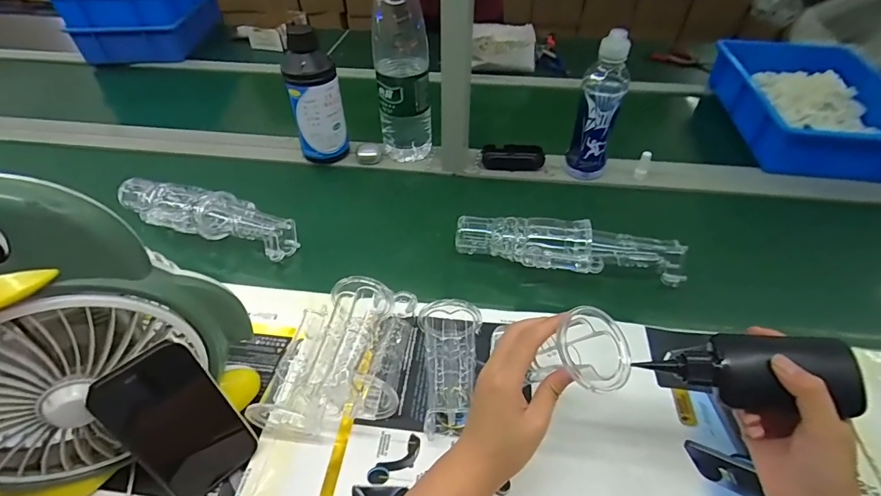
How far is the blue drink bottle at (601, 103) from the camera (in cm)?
71.3
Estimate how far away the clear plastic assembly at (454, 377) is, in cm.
47.0
